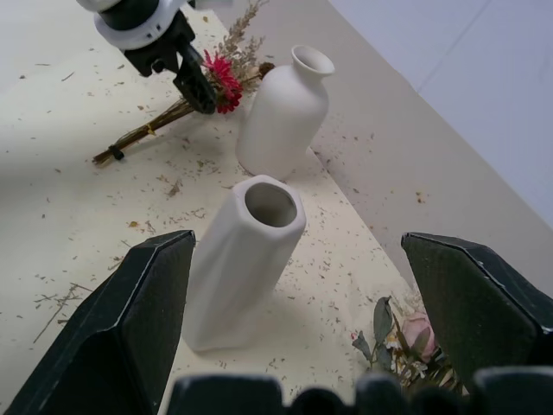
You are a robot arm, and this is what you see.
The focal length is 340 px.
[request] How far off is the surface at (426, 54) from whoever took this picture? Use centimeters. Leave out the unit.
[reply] 69.6
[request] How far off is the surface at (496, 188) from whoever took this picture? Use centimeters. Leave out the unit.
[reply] 59.6
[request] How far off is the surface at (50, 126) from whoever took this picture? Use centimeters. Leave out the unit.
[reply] 32.5
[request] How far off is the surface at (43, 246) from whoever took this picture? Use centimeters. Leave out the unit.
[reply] 25.7
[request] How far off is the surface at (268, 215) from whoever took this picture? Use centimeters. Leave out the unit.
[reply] 19.1
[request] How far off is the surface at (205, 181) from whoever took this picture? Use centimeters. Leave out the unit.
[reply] 35.8
